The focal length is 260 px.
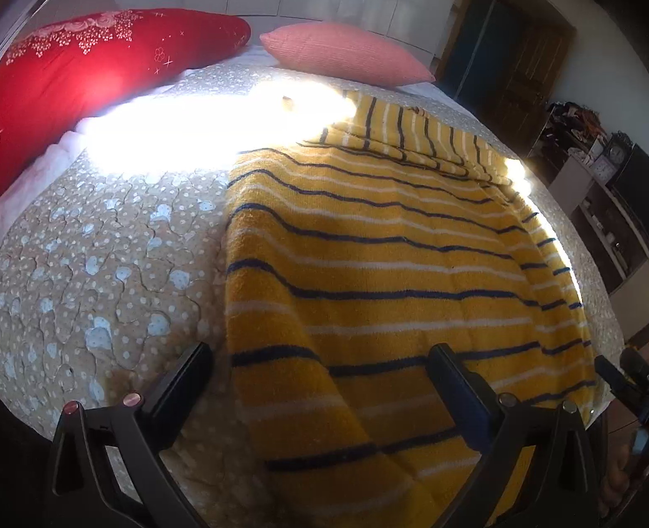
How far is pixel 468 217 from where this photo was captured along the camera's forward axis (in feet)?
0.665

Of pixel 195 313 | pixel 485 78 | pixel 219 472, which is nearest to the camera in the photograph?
pixel 219 472

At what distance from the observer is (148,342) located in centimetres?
9.5

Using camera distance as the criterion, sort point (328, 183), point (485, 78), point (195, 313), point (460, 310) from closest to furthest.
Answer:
1. point (195, 313)
2. point (460, 310)
3. point (328, 183)
4. point (485, 78)

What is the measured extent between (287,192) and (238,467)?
15.9cm

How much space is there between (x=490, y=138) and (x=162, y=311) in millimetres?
752

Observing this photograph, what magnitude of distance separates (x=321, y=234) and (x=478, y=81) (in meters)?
3.522

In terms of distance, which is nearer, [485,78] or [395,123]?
[395,123]

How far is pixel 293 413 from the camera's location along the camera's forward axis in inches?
2.80

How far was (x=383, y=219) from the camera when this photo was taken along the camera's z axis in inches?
6.83

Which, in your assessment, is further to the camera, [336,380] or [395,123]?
[395,123]

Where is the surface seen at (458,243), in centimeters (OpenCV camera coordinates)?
(10.1, -1.6, 17.4)

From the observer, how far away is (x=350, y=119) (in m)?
0.248

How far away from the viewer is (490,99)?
2137 mm

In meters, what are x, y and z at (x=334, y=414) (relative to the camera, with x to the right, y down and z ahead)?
(0.003, 0.048, 0.072)

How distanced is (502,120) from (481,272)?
3043 millimetres

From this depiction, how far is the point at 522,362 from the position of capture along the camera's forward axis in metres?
0.121

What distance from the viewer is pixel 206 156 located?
0.199 metres

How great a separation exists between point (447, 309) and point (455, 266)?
0.038 m

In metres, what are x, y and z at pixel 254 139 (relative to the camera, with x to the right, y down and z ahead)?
(-0.069, -0.124, 0.228)

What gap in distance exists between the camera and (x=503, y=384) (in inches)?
4.39

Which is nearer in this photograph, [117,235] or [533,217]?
[117,235]

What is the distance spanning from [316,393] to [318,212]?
115 mm
